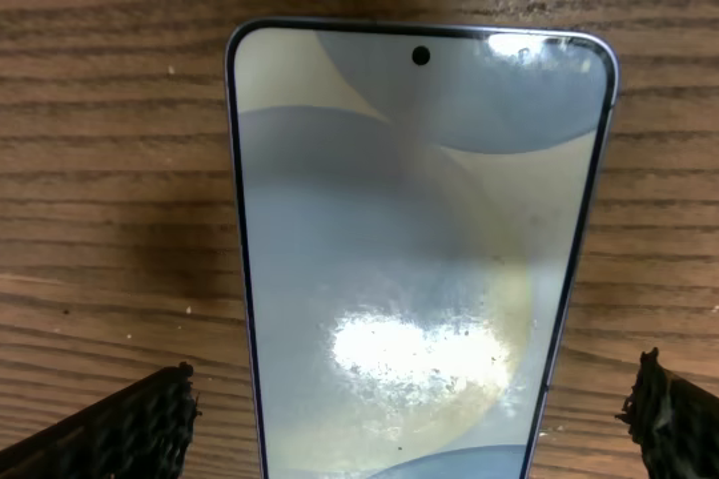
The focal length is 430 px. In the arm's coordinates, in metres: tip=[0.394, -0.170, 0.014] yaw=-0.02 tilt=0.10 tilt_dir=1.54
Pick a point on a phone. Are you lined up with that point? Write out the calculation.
Phone: pixel (420, 131)
Spot straight below the gripper: (395, 344)
Gap right in the picture ~ 0.005 m
Gap up in the picture ~ 0.054 m
Picture right, in the arm's axes = (cos(yaw), sin(yaw)) = (cos(-0.02), sin(-0.02)) = (1.000, -0.020)
Picture up, in the arm's axes = (-sin(yaw), cos(yaw)) = (0.020, 1.000)
Move = gap right * picture right + gap up * picture up = 0.005 * (1.000, -0.020) + 0.054 * (0.020, 1.000) = (0.006, 0.054) m
Target = tip + move = (0.394, -0.170) + (0.006, 0.054) = (0.400, -0.116) m
Distance to move = sqrt(0.006**2 + 0.054**2) = 0.054 m
Lined up (within 0.02 m)? 0.054 >= 0.02, so no
